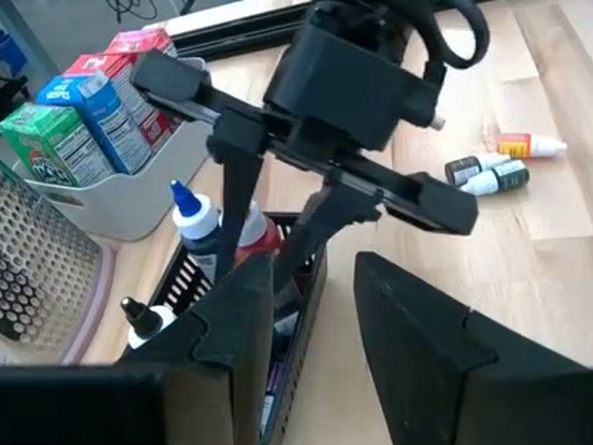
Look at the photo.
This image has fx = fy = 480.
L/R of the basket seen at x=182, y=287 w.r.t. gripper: left
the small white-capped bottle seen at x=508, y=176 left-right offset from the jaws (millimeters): right: 165
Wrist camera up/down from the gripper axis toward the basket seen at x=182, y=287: down
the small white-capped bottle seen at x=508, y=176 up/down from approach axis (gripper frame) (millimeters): down: 53
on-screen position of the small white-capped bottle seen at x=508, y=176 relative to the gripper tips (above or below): above
